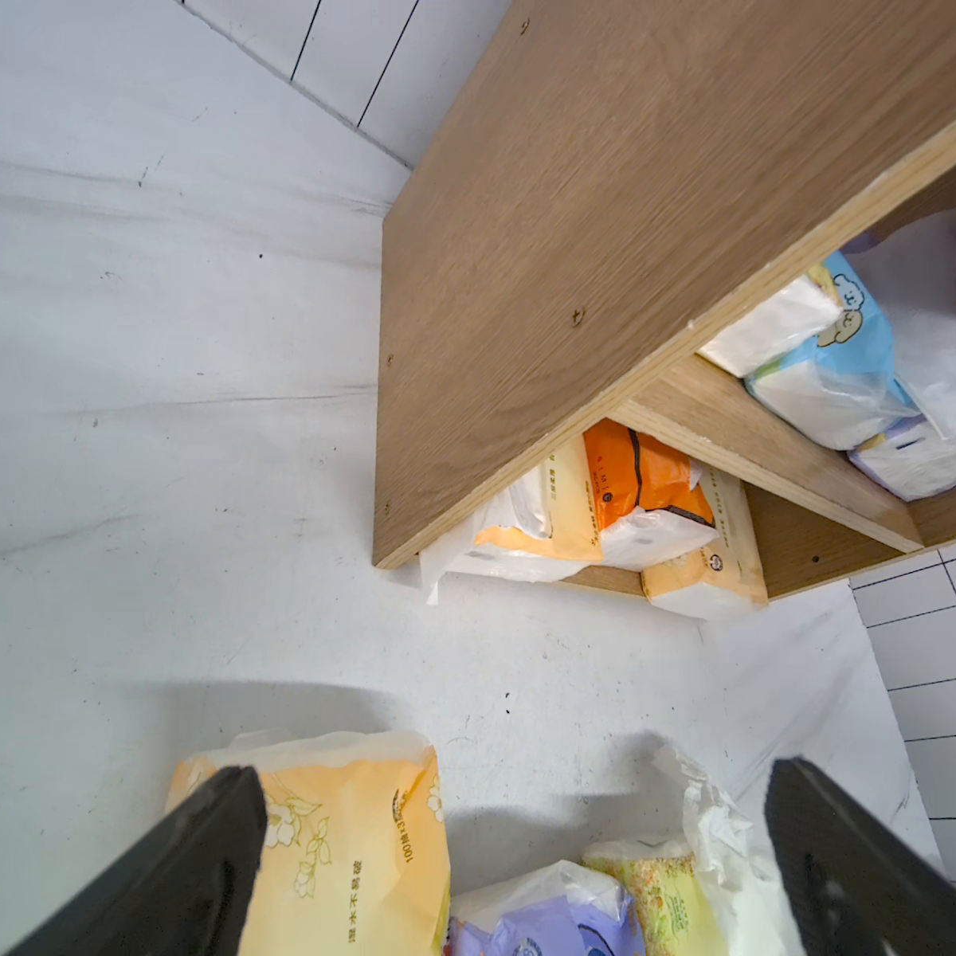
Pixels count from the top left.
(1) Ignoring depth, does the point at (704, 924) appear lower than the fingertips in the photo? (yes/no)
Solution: yes
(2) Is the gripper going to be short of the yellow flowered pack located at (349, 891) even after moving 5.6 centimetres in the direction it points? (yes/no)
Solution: no
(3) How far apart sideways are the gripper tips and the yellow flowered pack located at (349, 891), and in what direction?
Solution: 4.9 centimetres left
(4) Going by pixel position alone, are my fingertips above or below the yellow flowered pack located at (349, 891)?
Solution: above
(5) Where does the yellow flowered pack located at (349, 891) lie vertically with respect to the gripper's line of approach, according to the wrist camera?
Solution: 10.9 centimetres down
